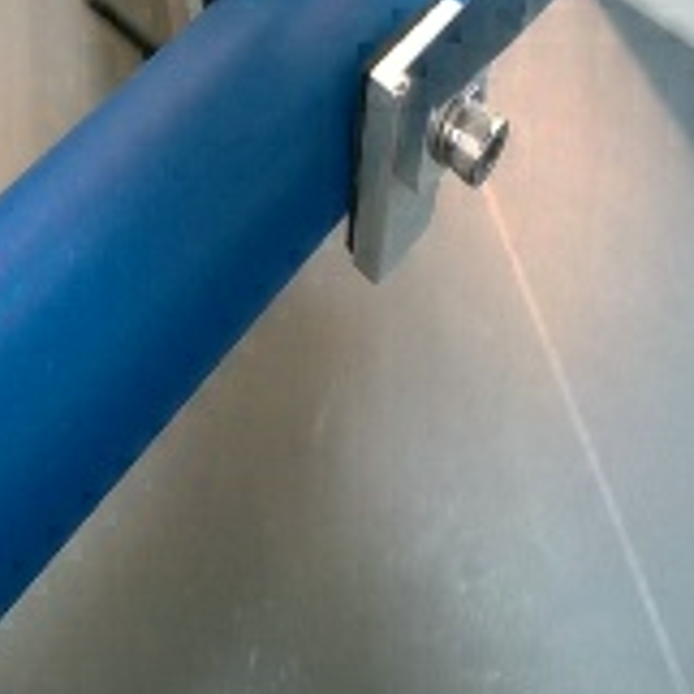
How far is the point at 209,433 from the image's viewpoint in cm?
19.8

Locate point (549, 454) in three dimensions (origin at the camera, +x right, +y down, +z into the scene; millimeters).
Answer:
(59, 23, 206)

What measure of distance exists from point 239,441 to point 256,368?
1.9cm

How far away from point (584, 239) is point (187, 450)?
0.470ft

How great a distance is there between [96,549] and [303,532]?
0.188 ft

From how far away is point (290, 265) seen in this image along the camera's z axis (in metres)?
0.119

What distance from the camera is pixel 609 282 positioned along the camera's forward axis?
23.1 centimetres

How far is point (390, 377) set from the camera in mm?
211

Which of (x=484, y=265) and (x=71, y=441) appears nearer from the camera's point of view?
(x=71, y=441)

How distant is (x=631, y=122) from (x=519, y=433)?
113 millimetres

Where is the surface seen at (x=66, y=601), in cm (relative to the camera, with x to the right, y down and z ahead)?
(-7.5, 5.1, 17.6)

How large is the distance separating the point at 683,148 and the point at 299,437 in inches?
6.57

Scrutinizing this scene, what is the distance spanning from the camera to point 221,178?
0.105 metres

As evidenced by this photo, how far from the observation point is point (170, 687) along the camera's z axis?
171 mm

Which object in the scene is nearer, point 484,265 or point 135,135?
point 135,135

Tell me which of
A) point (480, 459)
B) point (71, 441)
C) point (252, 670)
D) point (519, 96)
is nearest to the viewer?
point (71, 441)

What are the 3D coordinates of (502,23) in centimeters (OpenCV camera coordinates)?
(2.4, -3.8, 10.5)

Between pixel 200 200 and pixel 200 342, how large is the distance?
1.7 centimetres

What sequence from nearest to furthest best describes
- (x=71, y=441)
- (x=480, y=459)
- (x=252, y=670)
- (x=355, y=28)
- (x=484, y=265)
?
1. (x=71, y=441)
2. (x=355, y=28)
3. (x=252, y=670)
4. (x=480, y=459)
5. (x=484, y=265)

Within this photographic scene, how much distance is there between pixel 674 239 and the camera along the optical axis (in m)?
0.241

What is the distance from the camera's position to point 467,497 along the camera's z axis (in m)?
0.198

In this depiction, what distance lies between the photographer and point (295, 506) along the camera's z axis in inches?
7.57

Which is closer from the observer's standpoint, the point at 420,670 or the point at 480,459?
the point at 420,670
